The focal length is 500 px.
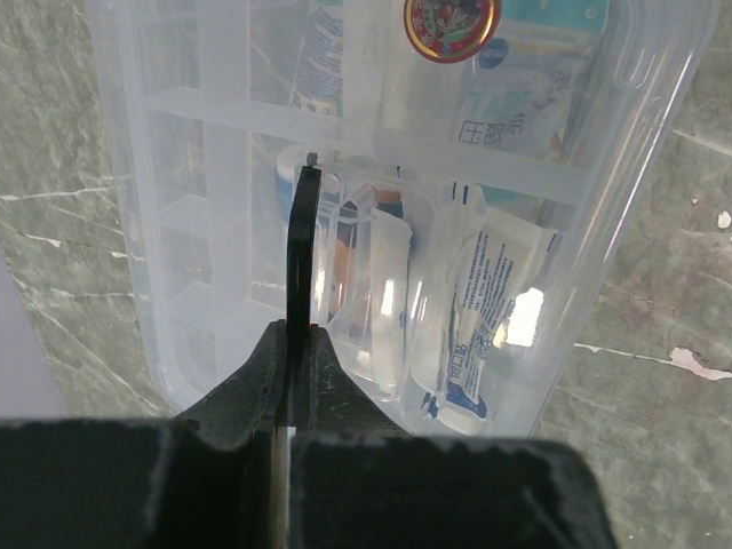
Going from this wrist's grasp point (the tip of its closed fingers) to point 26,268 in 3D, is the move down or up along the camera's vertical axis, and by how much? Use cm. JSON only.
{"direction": "up", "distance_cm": 2.5}

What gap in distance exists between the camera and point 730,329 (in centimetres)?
26.2

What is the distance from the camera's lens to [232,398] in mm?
87

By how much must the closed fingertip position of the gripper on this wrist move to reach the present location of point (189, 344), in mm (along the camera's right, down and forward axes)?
(-62, 14, 70)

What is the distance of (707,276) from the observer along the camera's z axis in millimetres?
254

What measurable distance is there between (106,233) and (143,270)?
43 mm

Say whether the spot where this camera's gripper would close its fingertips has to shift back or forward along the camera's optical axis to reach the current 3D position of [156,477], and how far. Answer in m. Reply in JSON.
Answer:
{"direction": "back", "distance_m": 0.117}

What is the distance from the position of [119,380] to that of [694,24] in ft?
1.741

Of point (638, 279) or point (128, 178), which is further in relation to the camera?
point (128, 178)

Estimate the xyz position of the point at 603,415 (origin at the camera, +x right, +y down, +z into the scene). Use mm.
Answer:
(144, 86, 312)

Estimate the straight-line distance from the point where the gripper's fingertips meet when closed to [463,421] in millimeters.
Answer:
81

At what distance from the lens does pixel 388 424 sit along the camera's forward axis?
3.13 inches

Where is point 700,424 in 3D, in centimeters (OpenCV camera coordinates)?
(18.8, 8.5, 29.3)

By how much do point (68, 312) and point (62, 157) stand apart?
0.585ft

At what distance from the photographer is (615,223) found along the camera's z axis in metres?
0.253

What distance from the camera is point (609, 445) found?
321 millimetres

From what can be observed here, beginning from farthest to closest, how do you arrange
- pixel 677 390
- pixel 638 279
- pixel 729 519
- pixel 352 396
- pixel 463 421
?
1. pixel 729 519
2. pixel 677 390
3. pixel 638 279
4. pixel 463 421
5. pixel 352 396

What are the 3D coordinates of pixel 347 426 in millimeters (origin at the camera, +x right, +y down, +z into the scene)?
(-3, 24, 77)

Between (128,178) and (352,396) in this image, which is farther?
(128,178)

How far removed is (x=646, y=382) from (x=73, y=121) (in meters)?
0.420

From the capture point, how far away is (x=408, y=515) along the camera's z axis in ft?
0.100

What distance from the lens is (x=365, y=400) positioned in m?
0.089

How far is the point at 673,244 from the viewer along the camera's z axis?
9.91 inches

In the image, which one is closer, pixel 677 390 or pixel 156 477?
pixel 156 477

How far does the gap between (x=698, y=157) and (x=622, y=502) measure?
231 mm

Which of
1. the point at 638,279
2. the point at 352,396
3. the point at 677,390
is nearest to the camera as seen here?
the point at 352,396
